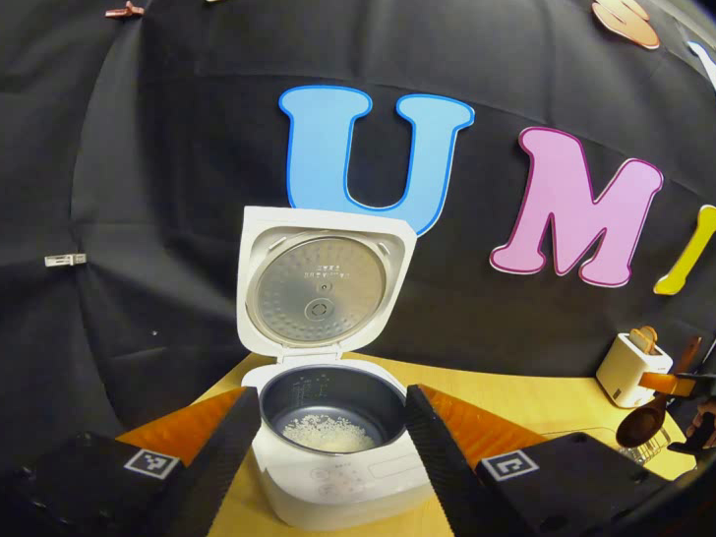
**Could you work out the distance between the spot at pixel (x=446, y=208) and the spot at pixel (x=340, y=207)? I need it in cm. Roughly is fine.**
They're about 19 cm apart.

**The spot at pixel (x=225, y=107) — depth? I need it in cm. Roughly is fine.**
Close to 49 cm.

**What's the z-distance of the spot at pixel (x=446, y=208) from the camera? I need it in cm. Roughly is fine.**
Estimated at 54 cm.

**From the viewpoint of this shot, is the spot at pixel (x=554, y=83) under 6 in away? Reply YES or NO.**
NO

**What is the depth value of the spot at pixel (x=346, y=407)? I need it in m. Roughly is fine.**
It's about 0.51 m away.

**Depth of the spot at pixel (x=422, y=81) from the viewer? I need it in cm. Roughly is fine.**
That's 44 cm.

